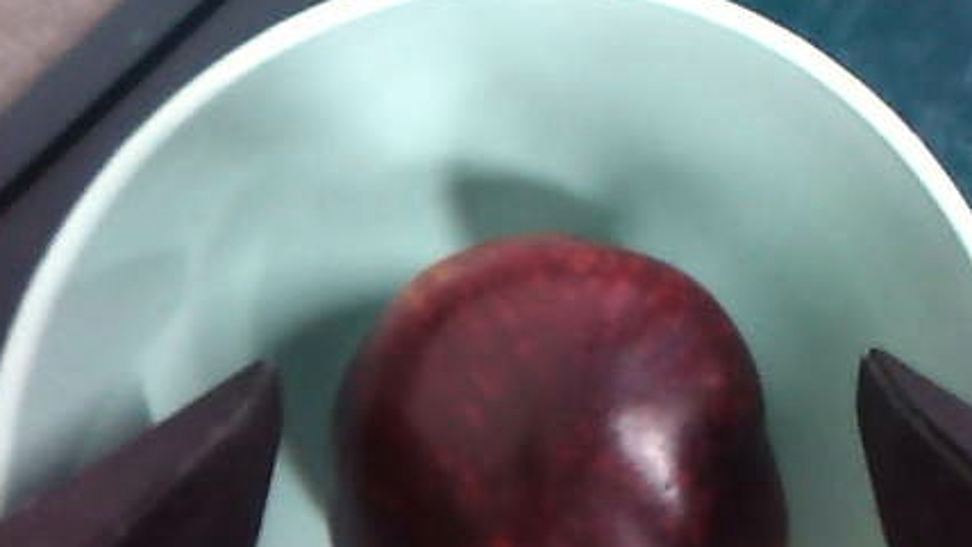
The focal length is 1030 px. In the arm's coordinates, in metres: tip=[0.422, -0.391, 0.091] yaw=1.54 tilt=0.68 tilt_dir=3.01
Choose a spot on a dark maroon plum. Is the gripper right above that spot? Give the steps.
Dark maroon plum: at (557, 455)
Spot straight below the gripper: (582, 385)
Error right in the image ≈ -0.004 m
Error up in the image ≈ -0.008 m
Image right, in the arm's axes = (cos(yaw), sin(yaw)) = (cos(1.54), sin(1.54)) = (0.031, 1.000)
Image up, in the arm's axes = (-sin(yaw), cos(yaw)) = (-1.000, 0.031)
Move = error right * image right + error up * image up = -0.004 * (0.031, 1.000) + (-0.008) * (-1.000, 0.031) = (0.008, -0.004) m
New position = tip + move = (0.422, -0.391) + (0.008, -0.004) = (0.430, -0.395) m
Length of the move = sqrt(0.008^2 + (-0.004)^2) = 0.009 m
Lined up (within 0.02 m)? 0.009 < 0.02, so yes
